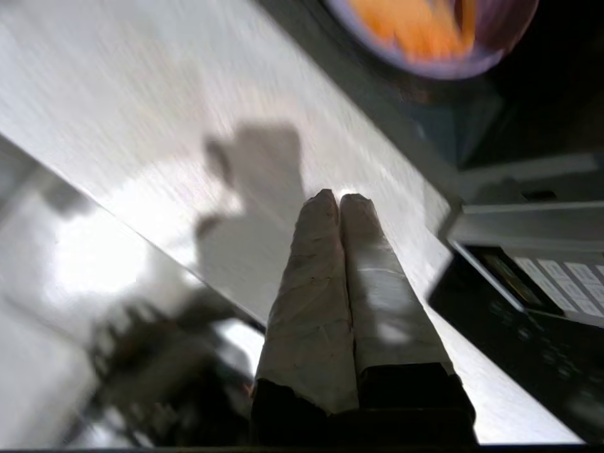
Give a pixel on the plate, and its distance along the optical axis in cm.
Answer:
(435, 38), 29.4 cm

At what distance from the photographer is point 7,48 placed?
276mm

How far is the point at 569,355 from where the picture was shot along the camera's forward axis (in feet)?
1.44

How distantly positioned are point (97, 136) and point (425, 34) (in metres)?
0.25

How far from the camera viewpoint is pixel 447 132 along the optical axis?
0.32 metres

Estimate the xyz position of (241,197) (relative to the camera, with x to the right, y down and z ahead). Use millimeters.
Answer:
(-48, -23, 329)

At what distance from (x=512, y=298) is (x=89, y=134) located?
1.236ft

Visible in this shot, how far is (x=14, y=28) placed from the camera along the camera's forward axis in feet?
0.91

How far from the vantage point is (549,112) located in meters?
0.28

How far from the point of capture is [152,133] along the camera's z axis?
0.31m

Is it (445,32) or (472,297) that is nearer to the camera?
(445,32)

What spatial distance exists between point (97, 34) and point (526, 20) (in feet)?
1.01

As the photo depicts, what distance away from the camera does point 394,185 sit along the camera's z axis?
37.3cm

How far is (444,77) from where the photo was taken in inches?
11.31

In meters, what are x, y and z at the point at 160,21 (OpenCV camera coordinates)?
(-0.106, -0.155, 0.308)

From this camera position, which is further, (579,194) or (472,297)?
(472,297)

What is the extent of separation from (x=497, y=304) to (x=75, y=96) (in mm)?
412
